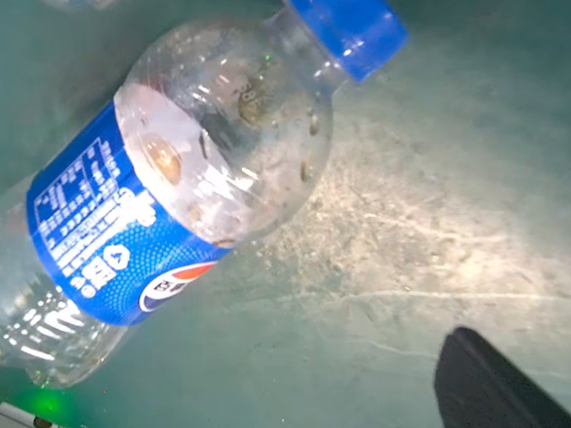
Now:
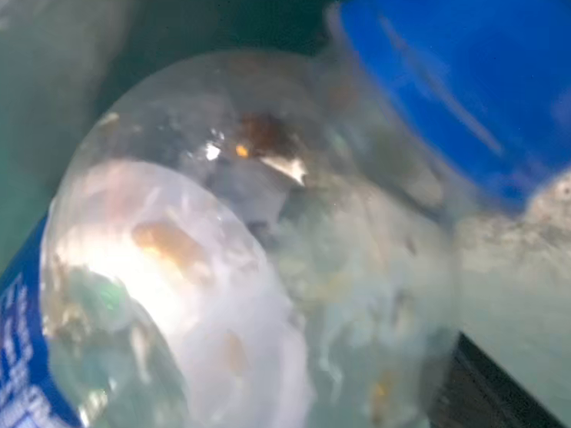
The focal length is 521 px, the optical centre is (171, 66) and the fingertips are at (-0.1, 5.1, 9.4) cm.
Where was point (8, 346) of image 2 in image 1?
[96, 176]
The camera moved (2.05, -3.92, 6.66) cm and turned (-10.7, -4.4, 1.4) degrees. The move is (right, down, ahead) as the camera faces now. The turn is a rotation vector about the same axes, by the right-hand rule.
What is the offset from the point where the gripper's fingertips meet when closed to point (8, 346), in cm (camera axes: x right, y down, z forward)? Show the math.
Match in image 1: (96, 176)
Lens distortion: small
Without the rotation = (96, 176) rotated by (10.7, 4.4, -1.4) degrees = (139, 78)
Disparity in y = 78 - 346 = -268 px
Pixels from centre = 78 - 66 = 12 px
Depth = (focal length * move down - pixels from centre * move ahead) / disparity = (521 * (-3.92) - 12 * 6.66) / (-268) = (-2042.32 - 79.92) / (-268) = -2122.24 / (-268) = 7.9 cm
Right of the camera: about -2.5 cm
Down from the camera: about 3.9 cm
Offset = (right, down, depth) - fingertips = (-2.5, 3.9, 7.9) - (-0.1, 5.1, 9.4) = (-2.4, -1.2, -1.5) cm
Between the fingers? maybe
